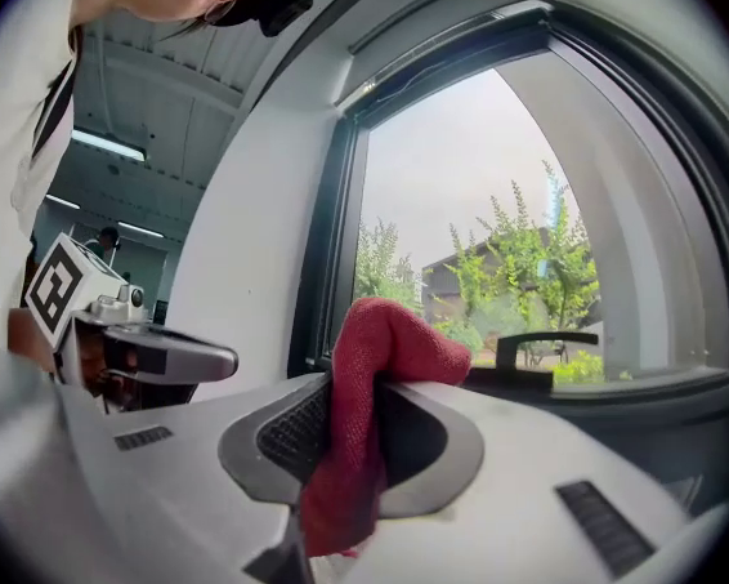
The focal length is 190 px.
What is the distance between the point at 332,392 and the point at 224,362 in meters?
0.097

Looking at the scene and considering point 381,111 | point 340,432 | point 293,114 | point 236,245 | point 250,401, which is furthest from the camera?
point 381,111

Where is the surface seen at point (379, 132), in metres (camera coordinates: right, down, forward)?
(0.057, -0.551, 0.553)

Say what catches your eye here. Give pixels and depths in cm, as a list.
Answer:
- cloth (365,382): 9.3 cm

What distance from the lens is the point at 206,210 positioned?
0.269 m

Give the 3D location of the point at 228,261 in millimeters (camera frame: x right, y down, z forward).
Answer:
(-245, -54, 304)

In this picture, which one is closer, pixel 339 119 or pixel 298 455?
pixel 298 455

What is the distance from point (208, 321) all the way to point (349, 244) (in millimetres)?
351

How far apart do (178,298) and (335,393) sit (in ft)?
1.044

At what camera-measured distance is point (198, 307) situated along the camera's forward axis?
263mm

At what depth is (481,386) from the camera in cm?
21.6

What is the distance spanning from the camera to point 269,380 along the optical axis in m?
0.350

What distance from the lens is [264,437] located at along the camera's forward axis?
0.165 feet

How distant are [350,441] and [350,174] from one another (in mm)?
576

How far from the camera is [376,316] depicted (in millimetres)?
103

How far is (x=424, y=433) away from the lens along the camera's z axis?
0.065 metres

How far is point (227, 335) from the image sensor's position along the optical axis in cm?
29.7

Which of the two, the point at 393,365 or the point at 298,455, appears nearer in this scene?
the point at 298,455
